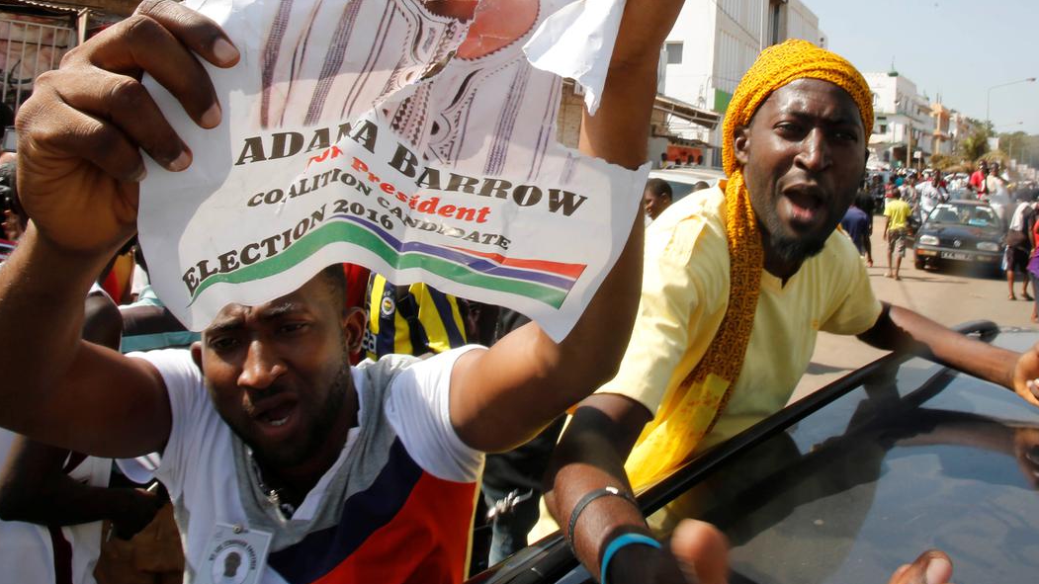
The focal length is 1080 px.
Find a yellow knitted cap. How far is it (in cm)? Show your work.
Pixel: (786, 72)
Endpoints: (722, 116), (849, 62)
Apparent size = sqrt((849 - 722)^2 + (116 - 62)^2) = 138 px
Actual size ≈ 17.7 cm
Depth = focal length * actual size / apparent size = 1080 * 17.7 / 138 = 138.5 cm
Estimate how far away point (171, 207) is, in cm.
69.6
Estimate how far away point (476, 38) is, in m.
0.742
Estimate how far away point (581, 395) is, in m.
0.994
